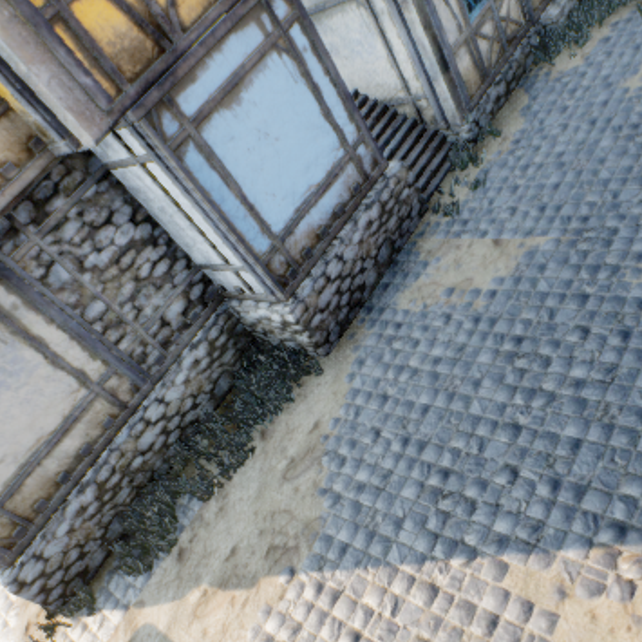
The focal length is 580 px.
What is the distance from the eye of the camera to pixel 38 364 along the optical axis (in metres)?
8.11

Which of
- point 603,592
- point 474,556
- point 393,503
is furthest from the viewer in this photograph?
point 393,503

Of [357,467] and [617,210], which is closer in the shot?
[357,467]

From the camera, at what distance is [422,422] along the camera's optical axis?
23.0 feet

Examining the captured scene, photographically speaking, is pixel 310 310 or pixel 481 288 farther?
pixel 310 310

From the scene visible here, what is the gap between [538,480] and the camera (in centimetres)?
557

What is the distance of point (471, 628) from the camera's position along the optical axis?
16.0ft

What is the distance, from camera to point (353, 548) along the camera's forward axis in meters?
6.25

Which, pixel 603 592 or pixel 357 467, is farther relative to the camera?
pixel 357 467

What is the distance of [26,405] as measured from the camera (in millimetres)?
8018

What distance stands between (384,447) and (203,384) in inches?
142

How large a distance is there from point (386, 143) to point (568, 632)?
29.2ft

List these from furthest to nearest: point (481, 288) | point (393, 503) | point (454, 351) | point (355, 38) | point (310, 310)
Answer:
1. point (355, 38)
2. point (310, 310)
3. point (481, 288)
4. point (454, 351)
5. point (393, 503)

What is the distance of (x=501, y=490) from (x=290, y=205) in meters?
5.02

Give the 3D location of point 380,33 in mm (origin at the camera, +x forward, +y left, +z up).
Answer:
(10427, -1082, 4617)

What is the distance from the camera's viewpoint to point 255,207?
327 inches

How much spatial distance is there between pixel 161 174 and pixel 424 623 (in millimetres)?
6119

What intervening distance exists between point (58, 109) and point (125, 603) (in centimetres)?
602

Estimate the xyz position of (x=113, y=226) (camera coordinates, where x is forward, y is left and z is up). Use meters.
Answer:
(8.69, 2.78, 1.18)

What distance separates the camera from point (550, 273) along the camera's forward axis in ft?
24.8

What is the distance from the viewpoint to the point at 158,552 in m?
7.94

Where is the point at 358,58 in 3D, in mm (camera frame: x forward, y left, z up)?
(11141, -773, 4500)

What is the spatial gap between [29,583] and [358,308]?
606cm
